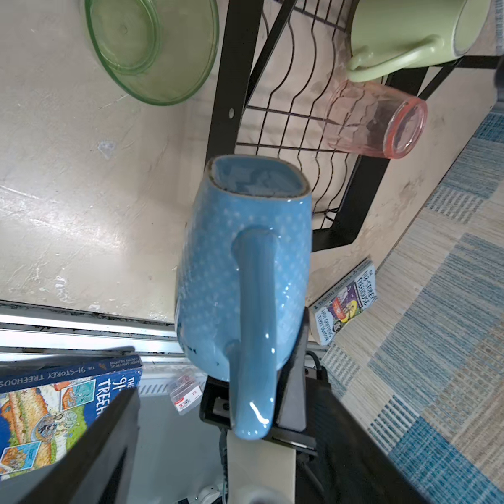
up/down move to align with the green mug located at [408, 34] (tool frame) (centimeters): 13.9 up
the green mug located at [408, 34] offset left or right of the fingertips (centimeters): 18.6 right
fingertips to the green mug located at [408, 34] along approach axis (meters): 0.289
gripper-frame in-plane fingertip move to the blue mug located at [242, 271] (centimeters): 0.6 right and 2.8 up
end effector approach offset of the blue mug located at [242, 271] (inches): 1.3
